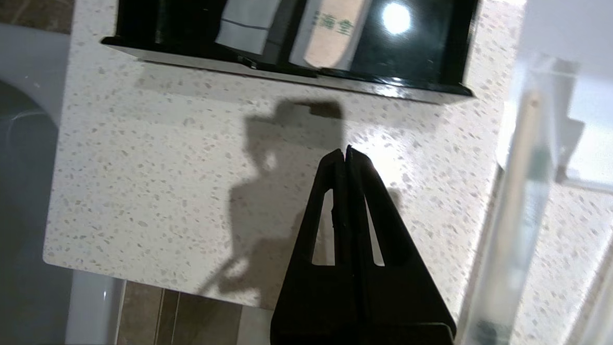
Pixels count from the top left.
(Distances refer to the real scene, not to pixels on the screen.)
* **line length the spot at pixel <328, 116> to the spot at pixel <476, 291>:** 6 inches
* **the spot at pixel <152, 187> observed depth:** 10 inches
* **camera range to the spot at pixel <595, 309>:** 9 inches
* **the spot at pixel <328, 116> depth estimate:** 9 inches
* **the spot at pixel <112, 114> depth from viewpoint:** 10 inches
